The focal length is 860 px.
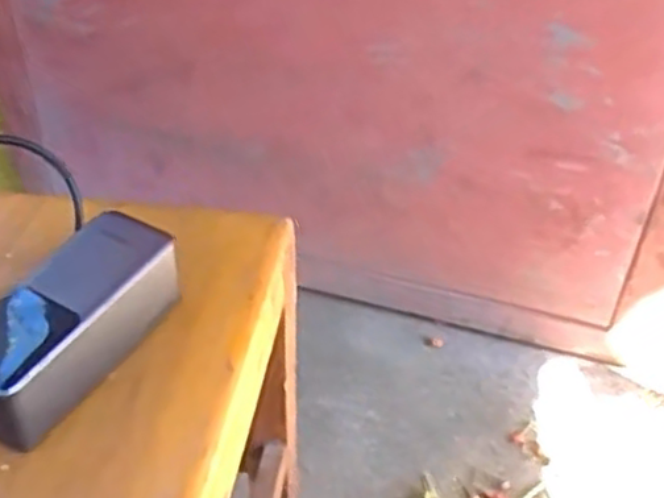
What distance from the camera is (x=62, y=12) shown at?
0.90 metres

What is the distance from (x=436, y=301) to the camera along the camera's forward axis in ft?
3.31

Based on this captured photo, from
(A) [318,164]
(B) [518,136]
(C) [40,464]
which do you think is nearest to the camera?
(C) [40,464]

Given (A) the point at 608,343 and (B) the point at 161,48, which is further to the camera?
(A) the point at 608,343

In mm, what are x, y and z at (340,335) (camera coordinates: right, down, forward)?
(9, 102, 1049)

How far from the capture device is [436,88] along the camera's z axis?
0.82 m

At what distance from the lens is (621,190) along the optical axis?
844mm

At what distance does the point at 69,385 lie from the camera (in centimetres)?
43.7

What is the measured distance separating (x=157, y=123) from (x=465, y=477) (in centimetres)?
50.5

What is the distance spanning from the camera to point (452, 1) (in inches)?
29.60

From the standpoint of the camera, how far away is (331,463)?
36.94 inches

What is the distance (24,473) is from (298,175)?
22.51 inches

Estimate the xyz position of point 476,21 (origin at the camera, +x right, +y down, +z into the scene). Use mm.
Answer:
(128, -202, 759)

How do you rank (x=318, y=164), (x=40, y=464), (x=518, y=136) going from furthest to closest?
(x=318, y=164)
(x=518, y=136)
(x=40, y=464)

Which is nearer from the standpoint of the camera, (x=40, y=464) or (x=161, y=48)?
(x=40, y=464)

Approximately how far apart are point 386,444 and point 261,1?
0.48 meters

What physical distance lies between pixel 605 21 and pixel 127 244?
461mm

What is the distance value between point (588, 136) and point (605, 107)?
36 millimetres

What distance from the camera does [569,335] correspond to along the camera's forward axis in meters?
1.00

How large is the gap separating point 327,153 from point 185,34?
19.6 centimetres

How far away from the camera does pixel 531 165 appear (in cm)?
84.5

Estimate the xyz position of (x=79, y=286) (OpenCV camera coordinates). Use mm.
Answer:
(-134, 20, 451)

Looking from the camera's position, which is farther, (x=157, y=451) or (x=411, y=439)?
(x=411, y=439)
